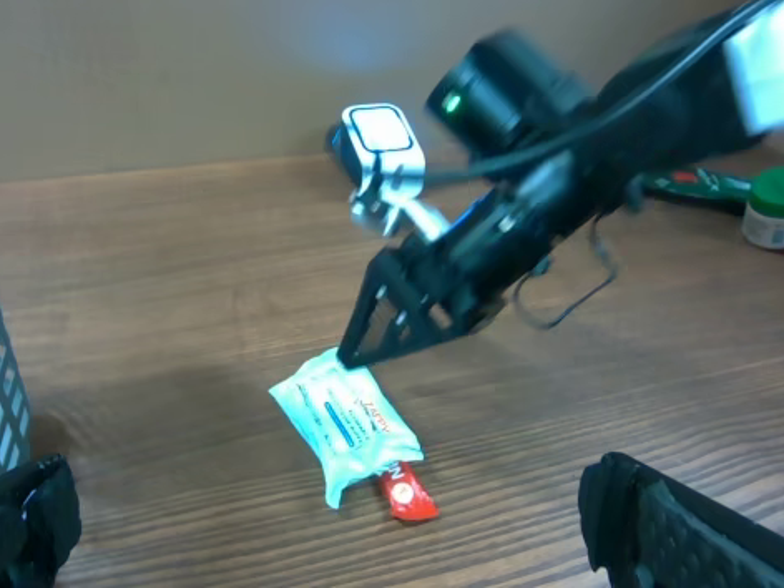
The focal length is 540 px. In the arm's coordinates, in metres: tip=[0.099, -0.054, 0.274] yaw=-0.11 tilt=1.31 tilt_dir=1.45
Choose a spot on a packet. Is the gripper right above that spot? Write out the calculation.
Packet: at (359, 437)
Going straight down, the gripper lands: below the image
Offset right in the image: about 0.030 m
Offset up in the image: about 0.177 m
Image right, in the arm's axes = (cos(yaw), sin(yaw)) = (cos(-0.11), sin(-0.11)) = (0.994, -0.110)
Image up, in the arm's axes = (-sin(yaw), cos(yaw)) = (0.110, 0.994)
Move = offset right * image right + offset up * image up = 0.030 * (0.994, -0.110) + 0.177 * (0.110, 0.994) = (0.049, 0.173) m
Goal = tip + move = (0.099, -0.054) + (0.049, 0.173) = (0.148, 0.119) m
Distance to move = sqrt(0.049^2 + 0.173^2) = 0.180 m
Lined up (within 0.02 m)? 0.180 >= 0.02, so no
